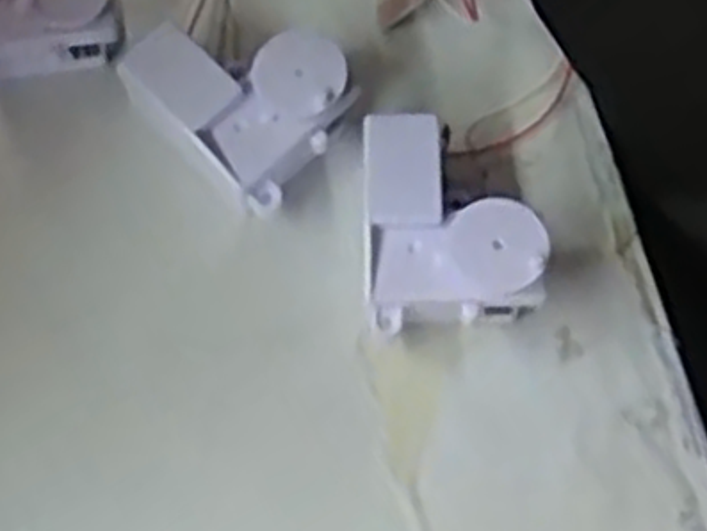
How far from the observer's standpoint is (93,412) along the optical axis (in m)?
0.296

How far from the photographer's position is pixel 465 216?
28.5 centimetres

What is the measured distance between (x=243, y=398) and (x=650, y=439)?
0.312 ft

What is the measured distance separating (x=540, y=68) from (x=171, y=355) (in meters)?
0.118

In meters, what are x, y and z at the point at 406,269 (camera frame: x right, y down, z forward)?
(0.012, 0.001, 0.284)

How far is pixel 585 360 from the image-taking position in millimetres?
297

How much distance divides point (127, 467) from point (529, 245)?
106mm

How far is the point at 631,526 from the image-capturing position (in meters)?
0.284

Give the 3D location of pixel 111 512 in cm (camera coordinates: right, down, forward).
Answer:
(-5.6, 5.7, 28.5)

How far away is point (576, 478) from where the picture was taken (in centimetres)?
28.8

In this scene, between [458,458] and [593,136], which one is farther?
[593,136]

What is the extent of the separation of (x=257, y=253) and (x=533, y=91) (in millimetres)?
81

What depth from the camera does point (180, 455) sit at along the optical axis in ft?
0.950

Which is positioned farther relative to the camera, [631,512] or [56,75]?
[56,75]

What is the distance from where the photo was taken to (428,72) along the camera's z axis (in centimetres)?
32.0

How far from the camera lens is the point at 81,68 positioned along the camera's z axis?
317mm

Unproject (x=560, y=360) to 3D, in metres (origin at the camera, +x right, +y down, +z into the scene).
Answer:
(0.049, 0.022, 0.296)

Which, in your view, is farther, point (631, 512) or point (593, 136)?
point (593, 136)

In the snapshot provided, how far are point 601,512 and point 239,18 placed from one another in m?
0.155

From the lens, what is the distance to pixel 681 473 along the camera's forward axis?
0.288 metres

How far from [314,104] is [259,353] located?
0.061 meters
